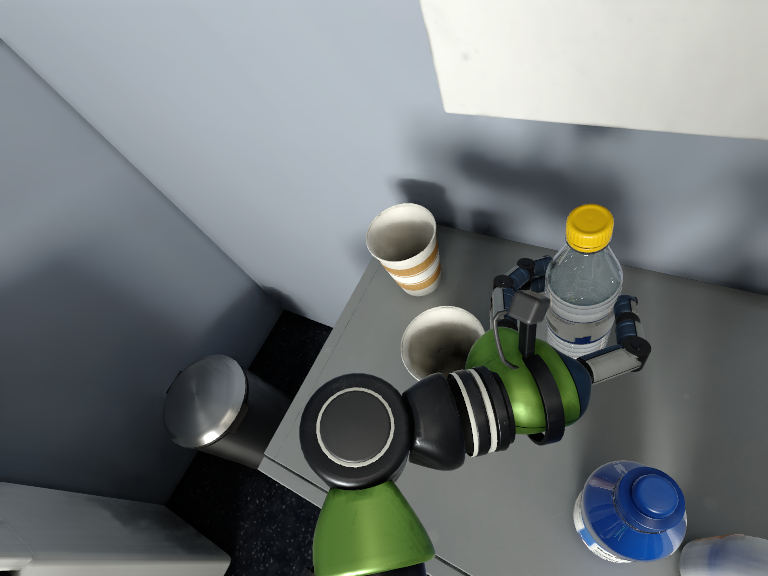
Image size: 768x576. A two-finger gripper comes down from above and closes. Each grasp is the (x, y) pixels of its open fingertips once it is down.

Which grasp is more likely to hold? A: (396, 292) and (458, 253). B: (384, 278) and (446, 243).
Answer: B

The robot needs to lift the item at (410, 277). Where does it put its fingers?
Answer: [[382, 278], [448, 250]]

